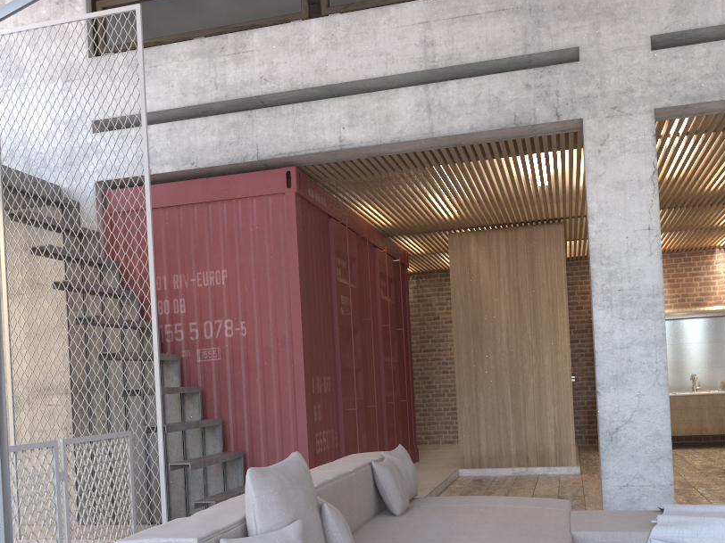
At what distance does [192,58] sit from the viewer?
727cm

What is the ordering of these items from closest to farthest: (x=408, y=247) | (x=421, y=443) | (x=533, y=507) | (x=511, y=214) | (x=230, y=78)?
(x=533, y=507)
(x=230, y=78)
(x=511, y=214)
(x=408, y=247)
(x=421, y=443)

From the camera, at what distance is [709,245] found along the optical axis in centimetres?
1295

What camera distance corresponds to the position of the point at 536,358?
32.6 ft

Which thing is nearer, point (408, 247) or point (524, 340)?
point (524, 340)

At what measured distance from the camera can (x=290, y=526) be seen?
272 cm

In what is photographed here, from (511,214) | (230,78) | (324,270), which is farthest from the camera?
(511,214)

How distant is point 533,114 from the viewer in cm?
641

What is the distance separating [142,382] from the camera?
7012mm

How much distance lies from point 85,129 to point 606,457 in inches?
214

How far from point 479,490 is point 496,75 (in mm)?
4511

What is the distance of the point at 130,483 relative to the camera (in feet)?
18.9

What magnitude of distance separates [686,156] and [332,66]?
3.43 meters

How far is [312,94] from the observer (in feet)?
23.3

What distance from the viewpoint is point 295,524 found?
8.97 feet

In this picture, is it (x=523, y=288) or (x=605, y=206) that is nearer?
(x=605, y=206)

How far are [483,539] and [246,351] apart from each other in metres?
3.62

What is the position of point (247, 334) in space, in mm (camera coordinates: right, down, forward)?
(-1017, 564, 6942)

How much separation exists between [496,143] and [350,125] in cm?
144

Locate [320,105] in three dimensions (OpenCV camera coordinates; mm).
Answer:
(-349, -1383, 6897)

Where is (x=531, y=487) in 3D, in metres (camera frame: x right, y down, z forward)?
(1.92, 2.44, 8.63)

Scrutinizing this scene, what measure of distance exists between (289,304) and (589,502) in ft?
11.5

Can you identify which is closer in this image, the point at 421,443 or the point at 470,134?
the point at 470,134
